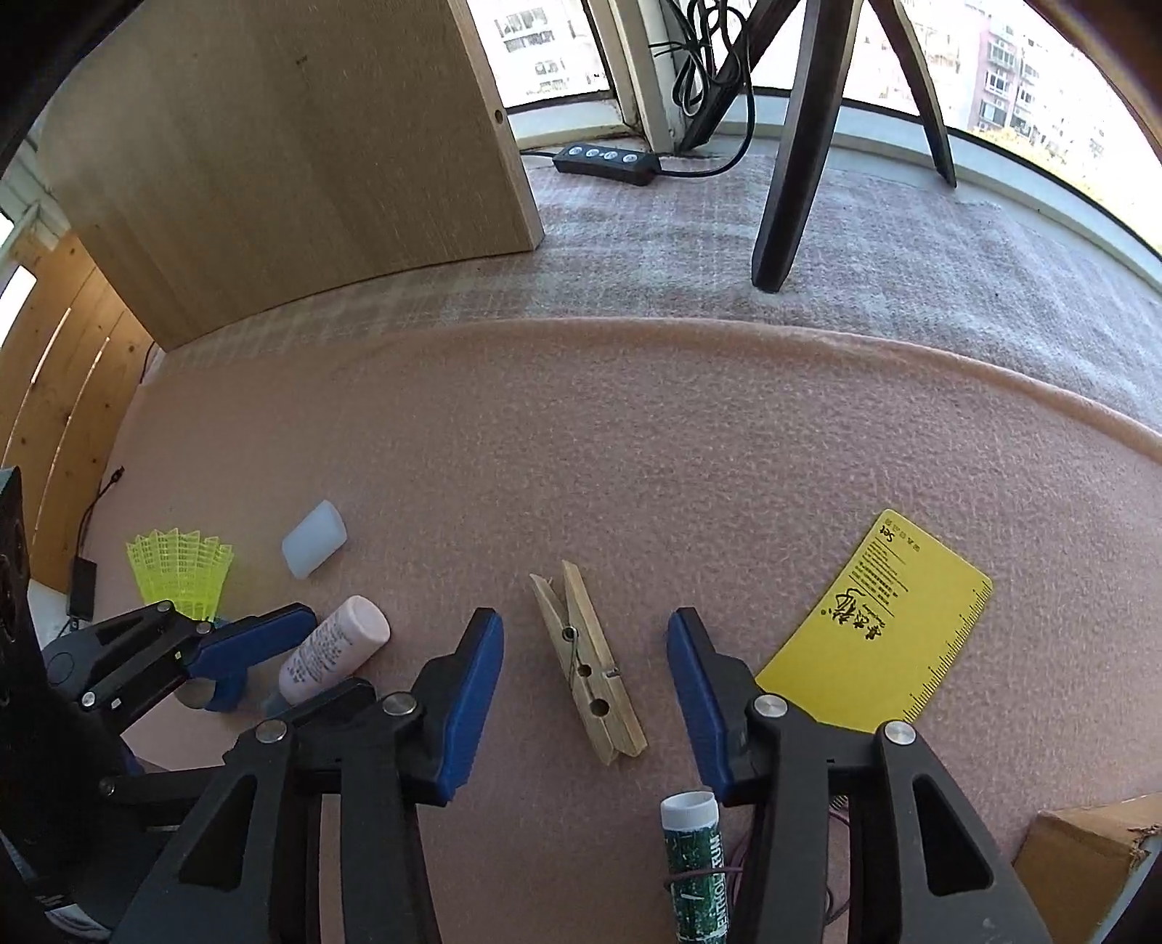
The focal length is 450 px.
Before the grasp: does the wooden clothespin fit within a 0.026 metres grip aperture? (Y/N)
Y.
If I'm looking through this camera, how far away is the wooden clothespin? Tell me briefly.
Estimated at 0.111 metres.
